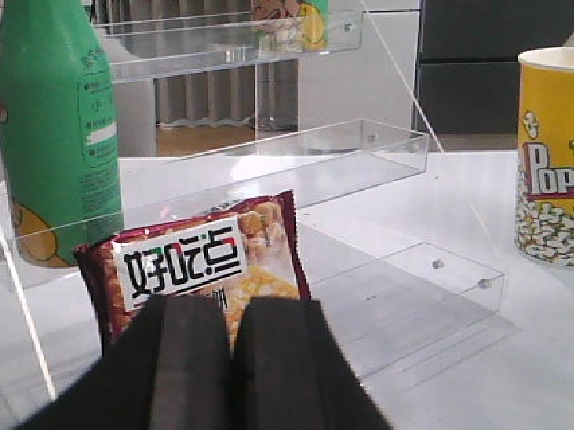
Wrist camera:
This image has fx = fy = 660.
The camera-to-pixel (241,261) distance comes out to 0.39 m.
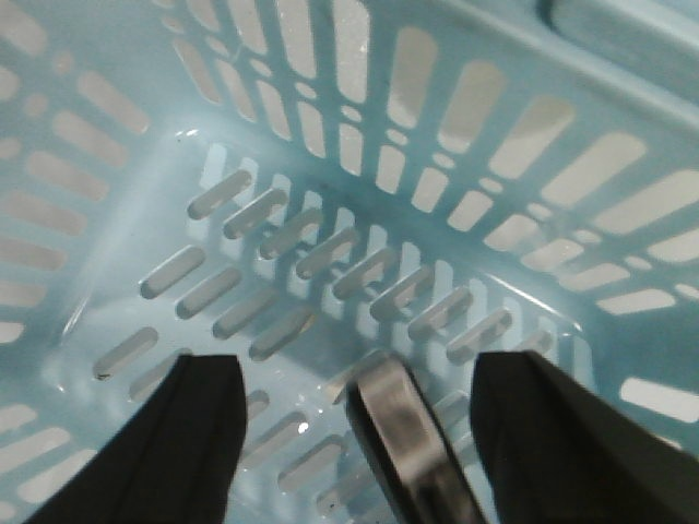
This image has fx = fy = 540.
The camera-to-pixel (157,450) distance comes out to 0.08 m.
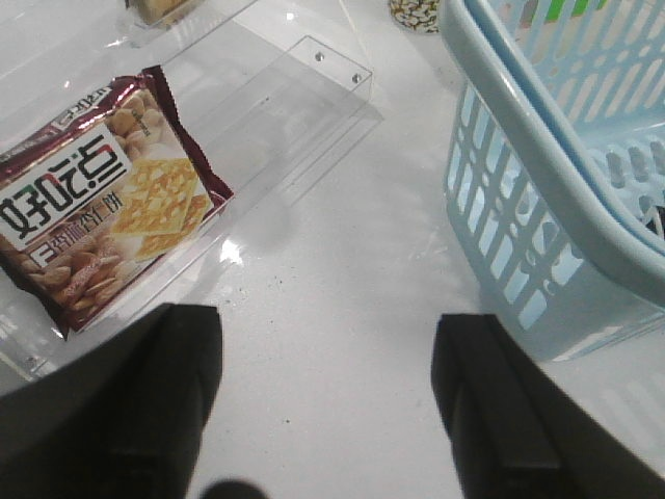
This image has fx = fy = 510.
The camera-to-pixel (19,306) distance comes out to 0.36 m.
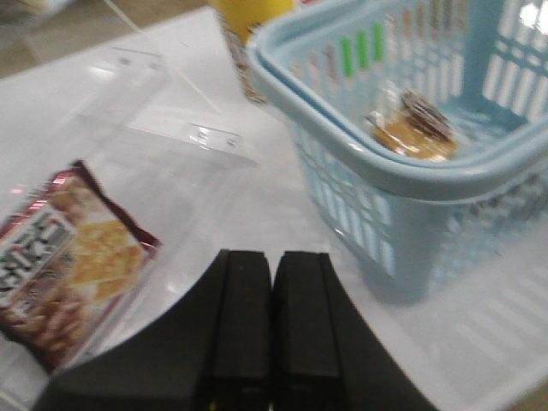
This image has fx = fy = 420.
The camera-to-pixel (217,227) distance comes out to 0.47 m.
